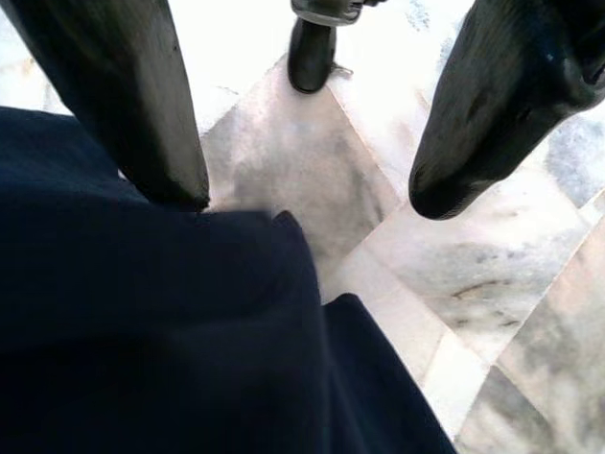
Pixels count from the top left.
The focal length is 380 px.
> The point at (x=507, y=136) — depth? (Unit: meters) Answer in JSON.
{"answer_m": 0.065}
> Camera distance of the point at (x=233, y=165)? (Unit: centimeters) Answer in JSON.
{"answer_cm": 61.5}
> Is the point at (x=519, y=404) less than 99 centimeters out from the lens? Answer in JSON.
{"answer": true}
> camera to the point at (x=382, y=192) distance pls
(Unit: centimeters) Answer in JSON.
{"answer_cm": 64.2}
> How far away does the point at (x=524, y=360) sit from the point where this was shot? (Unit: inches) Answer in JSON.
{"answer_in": 28.3}
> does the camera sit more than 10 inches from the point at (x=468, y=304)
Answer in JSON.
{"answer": true}
